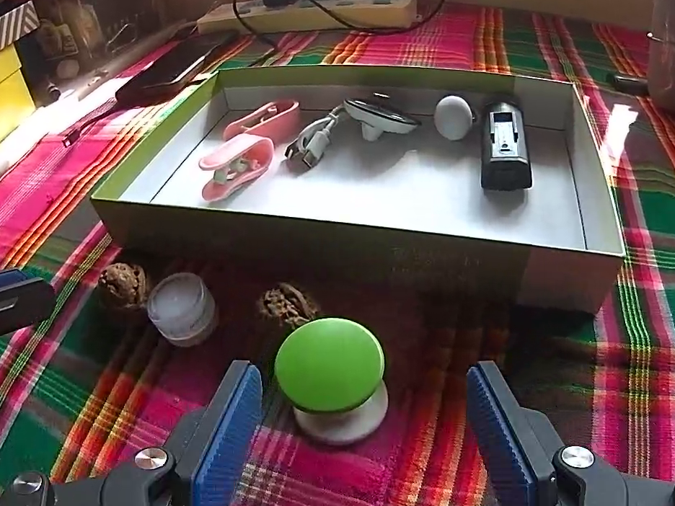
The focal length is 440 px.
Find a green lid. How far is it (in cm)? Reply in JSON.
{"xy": [327, 366], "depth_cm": 13.0}
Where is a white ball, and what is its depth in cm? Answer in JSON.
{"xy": [452, 115], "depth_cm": 24.1}
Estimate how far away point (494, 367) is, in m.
0.108
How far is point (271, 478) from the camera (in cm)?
13.5
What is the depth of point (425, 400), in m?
0.150
